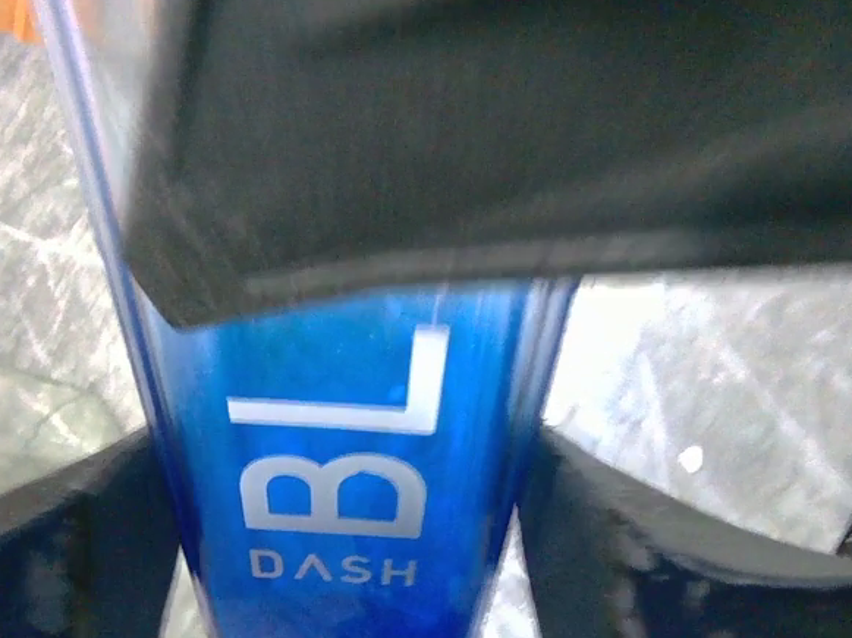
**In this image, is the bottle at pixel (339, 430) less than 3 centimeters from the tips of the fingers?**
No.

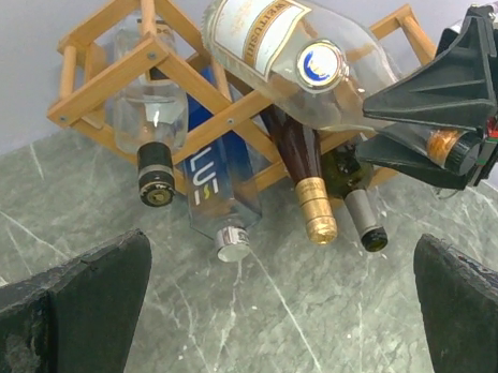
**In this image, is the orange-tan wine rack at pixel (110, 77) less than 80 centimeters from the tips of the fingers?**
Yes.

